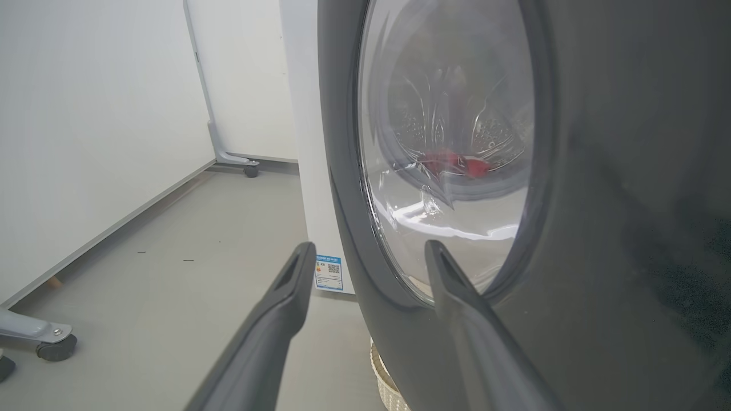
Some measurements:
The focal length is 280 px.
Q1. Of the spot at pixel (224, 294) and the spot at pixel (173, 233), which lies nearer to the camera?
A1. the spot at pixel (224, 294)

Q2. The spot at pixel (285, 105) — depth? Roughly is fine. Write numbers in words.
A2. one hundred five centimetres

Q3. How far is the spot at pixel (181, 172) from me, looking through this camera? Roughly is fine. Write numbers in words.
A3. one hundred three centimetres

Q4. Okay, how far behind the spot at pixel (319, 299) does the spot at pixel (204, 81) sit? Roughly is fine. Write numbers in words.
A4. forty centimetres

